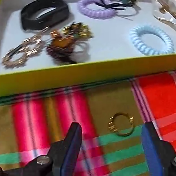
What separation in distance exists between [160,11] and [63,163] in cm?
23.6

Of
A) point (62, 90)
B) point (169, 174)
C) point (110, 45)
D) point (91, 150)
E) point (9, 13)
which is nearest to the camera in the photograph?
point (169, 174)

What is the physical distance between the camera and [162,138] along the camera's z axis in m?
0.134

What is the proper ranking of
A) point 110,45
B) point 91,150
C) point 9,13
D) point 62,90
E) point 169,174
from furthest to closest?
point 9,13 > point 110,45 > point 62,90 > point 91,150 > point 169,174

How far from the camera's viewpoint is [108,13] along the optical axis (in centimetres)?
21.0

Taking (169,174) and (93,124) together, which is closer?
(169,174)

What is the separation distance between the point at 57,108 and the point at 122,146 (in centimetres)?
6.1

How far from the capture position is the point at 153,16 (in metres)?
0.228

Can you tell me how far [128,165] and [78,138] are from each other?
0.155 ft

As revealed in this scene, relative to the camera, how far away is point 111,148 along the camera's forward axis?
129 mm

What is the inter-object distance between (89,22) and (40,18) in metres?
0.062

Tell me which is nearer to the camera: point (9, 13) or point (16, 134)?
point (16, 134)

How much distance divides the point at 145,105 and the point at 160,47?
0.085 metres

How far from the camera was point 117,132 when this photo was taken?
13.6 cm

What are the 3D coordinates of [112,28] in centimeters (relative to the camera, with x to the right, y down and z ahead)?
(2.8, -7.2, 20.2)

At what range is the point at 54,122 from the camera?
0.138 m

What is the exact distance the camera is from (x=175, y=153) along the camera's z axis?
8.0 cm

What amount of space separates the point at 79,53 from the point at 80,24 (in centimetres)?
3.3

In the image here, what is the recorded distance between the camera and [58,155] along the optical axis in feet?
0.281

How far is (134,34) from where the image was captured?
0.628 ft

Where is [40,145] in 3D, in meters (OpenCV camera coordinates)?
(-0.038, 0.045, 0.127)

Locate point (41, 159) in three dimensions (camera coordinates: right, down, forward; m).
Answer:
(-0.024, 0.036, 0.081)

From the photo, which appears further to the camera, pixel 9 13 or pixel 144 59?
pixel 9 13
